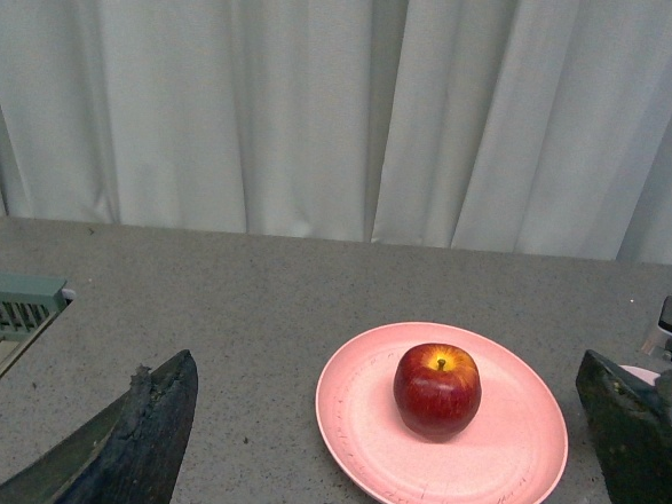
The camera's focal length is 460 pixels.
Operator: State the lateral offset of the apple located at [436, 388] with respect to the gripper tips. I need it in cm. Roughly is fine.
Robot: Right 7cm
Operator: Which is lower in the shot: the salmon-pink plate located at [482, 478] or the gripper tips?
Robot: The salmon-pink plate located at [482, 478]
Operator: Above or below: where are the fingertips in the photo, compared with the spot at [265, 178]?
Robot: Below
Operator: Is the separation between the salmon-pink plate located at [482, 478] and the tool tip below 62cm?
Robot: Yes
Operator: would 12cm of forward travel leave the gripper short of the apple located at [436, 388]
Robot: Yes
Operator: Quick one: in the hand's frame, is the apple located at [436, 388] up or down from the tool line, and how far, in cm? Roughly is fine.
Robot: Down 20cm
